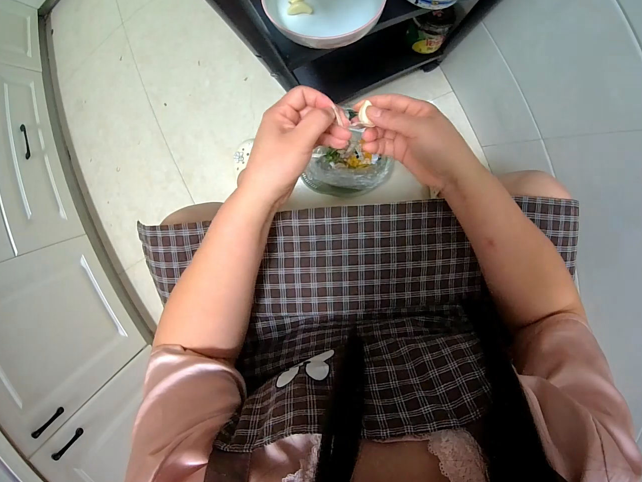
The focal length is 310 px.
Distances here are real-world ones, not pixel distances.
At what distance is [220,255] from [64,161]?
114.4 centimetres

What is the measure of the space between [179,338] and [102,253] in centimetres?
86.4

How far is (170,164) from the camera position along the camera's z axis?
81.7 cm

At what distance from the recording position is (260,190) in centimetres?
26.7

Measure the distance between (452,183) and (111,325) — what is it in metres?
0.969

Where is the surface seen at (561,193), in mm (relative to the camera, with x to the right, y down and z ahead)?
(311, -54, 303)

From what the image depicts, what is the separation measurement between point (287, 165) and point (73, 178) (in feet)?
3.638

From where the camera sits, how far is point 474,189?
0.263m

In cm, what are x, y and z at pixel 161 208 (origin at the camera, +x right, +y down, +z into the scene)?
(-48.9, -9.4, 85.0)

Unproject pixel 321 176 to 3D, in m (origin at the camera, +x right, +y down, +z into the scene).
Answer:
(0.001, -0.149, 0.698)

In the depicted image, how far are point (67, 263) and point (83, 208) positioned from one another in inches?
8.41

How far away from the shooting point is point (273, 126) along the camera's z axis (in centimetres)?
26.5

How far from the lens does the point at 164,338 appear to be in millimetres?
297

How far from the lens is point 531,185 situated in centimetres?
33.0

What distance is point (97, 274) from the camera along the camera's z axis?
0.809 meters

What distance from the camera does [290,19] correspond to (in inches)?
11.33

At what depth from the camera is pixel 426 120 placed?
0.260 meters

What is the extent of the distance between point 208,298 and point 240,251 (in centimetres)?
5.9
